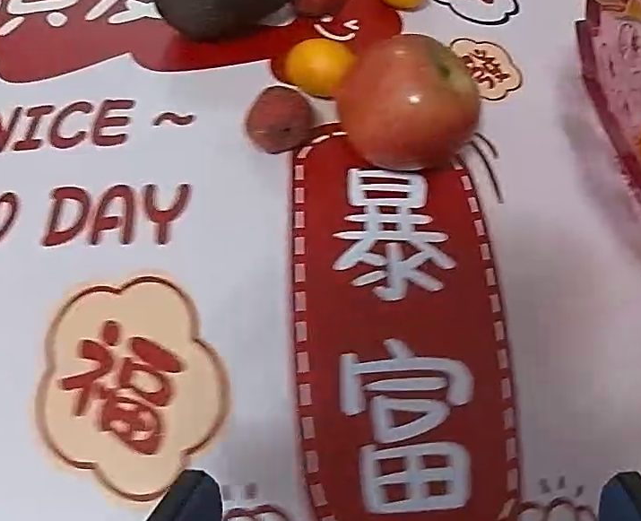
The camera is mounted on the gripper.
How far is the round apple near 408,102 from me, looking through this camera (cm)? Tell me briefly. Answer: The round apple near 408,102 sits about 22.9 cm away.
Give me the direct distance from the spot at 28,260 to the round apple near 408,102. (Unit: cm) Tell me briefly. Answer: Looks like 18.3 cm.
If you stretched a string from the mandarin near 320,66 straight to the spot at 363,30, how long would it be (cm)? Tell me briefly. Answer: The distance is about 7.3 cm.
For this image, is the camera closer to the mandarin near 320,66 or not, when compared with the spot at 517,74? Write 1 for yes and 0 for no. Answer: 1
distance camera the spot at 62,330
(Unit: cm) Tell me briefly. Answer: Approximately 21.6 cm.
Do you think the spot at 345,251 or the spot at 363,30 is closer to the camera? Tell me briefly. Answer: Closer: the spot at 345,251
